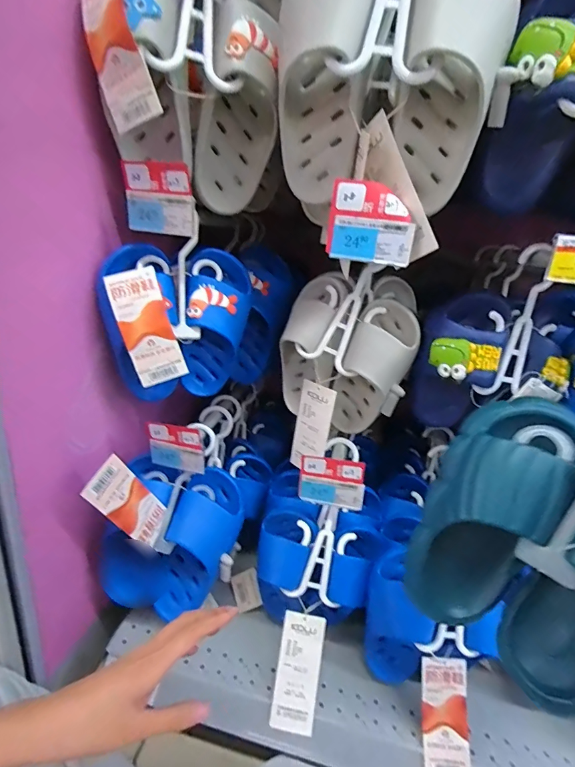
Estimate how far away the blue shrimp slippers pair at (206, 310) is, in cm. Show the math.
Edge pixels: (152, 246), (152, 401)
Real size ≈ 20.6 cm
Size in the image = 401 - 246 = 155 px
Focal length ≈ 390 px
Depth = focal length * real size / size in the image = 390 * 20.6 / 155 = 51.8 cm
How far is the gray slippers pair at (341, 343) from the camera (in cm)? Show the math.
Edge pixels: (362, 271), (362, 432)
Real size ≈ 23.2 cm
Size in the image = 432 - 271 = 161 px
Depth = focal length * real size / size in the image = 390 * 23.2 / 161 = 56.2 cm
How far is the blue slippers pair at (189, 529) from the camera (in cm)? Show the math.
Edge pixels: (220, 468), (163, 621)
Real size ≈ 24.7 cm
Size in the image = sqrt((220 - 163)^2 + (621 - 468)^2) = 163 px
Depth = focal length * real size / size in the image = 390 * 24.7 / 163 = 59.1 cm
